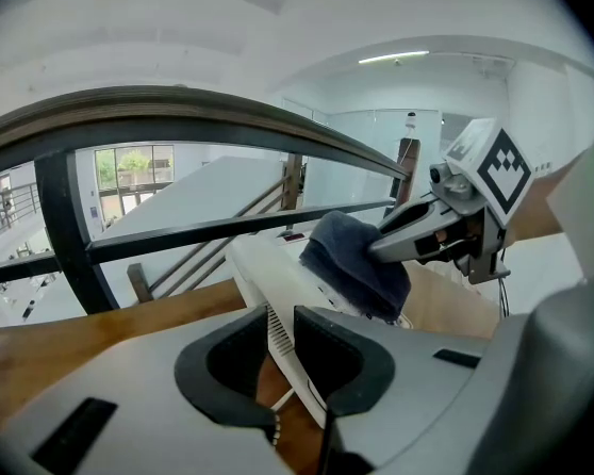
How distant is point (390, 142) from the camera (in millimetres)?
3215

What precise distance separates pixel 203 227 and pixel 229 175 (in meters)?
1.84

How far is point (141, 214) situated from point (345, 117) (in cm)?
499.5

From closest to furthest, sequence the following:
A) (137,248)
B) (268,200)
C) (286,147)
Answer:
(137,248)
(286,147)
(268,200)

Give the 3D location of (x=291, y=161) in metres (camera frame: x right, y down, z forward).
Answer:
(-0.078, -1.165, 2.306)

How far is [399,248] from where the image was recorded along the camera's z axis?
0.15 m

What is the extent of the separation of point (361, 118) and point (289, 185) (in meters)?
3.11

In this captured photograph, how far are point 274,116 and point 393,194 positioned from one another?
1.42m

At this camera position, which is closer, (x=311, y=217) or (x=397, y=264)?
(x=397, y=264)

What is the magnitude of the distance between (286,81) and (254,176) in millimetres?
1988

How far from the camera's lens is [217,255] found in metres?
2.06

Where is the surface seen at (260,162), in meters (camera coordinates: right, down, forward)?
(-0.503, -1.052, 2.072)

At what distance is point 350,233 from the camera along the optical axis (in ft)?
0.62

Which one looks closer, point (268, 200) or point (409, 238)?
point (409, 238)

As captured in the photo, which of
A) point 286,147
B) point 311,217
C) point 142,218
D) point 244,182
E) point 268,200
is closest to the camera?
point 286,147

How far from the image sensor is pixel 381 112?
10.162 ft

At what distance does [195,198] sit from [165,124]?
1807 mm

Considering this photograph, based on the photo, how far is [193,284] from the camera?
1.94 m

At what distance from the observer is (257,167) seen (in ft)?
6.77

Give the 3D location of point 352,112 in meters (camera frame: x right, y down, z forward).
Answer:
(1.568, -3.349, 3.573)

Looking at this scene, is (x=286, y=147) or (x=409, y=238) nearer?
(x=409, y=238)

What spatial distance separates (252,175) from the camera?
6.716 ft

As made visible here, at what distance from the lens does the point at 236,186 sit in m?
1.94
